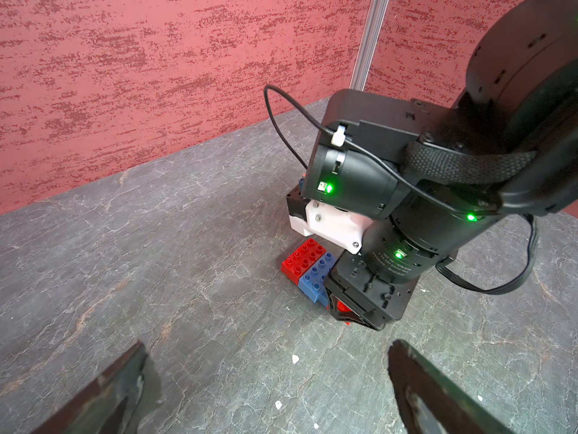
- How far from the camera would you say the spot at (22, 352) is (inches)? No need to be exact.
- 11 inches
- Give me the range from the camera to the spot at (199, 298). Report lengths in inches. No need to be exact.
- 13 inches
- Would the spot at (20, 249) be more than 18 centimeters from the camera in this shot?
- Yes
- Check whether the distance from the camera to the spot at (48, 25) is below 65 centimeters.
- Yes
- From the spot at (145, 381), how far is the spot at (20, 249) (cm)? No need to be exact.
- 45 centimeters
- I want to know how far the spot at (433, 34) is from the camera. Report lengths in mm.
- 620 millimeters
